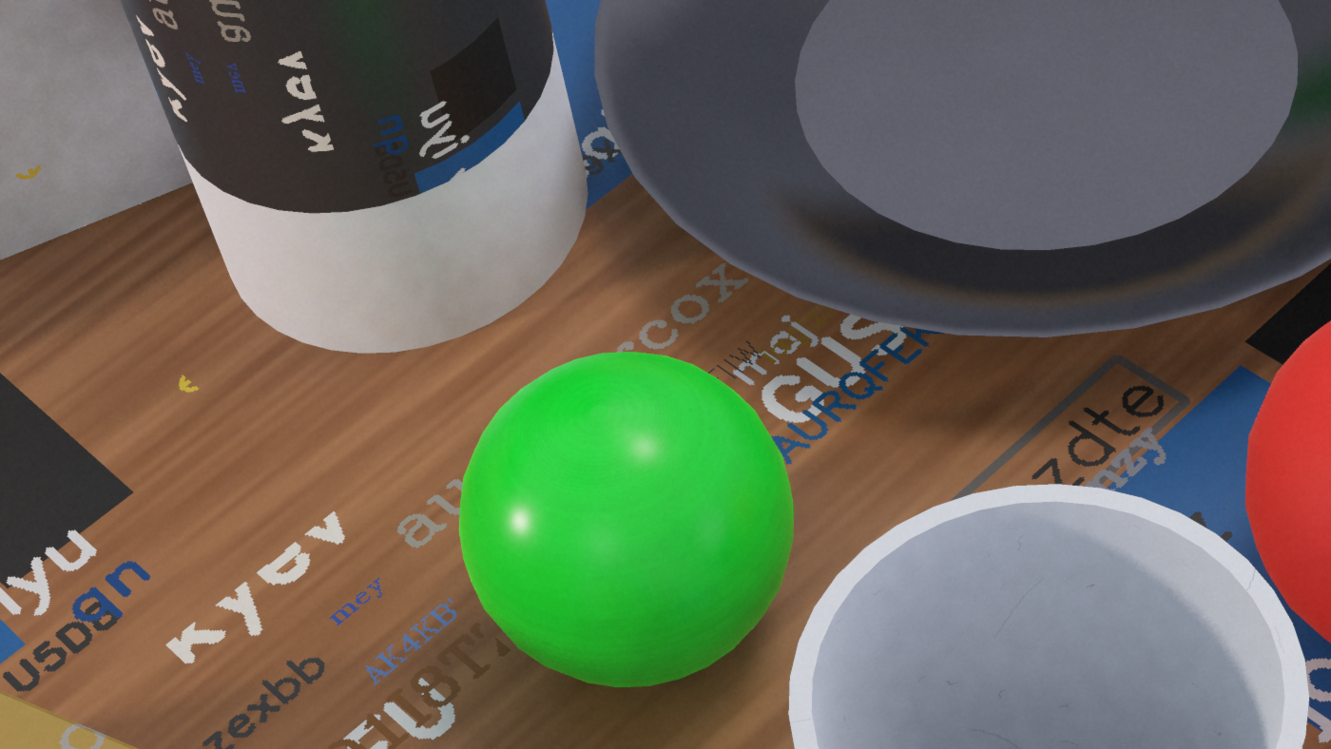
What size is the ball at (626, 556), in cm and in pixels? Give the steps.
Real size ≈ 5.5 cm
Edges: (626, 352), (626, 686)
Size in pixels = 686 − 352 = 334 px
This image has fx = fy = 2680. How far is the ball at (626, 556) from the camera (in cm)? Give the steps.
Distance = focal length × real size ÷ size in pixels = 2680 × 5.5 ÷ 334 = 44.1 cm
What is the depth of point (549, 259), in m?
0.531
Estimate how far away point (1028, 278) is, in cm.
50.3
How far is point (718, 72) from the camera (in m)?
0.549
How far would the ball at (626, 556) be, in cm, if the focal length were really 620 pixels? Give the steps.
Distance = focal length × real size ÷ size in pixels = 620 × 5.5 ÷ 334 = 10.2 cm
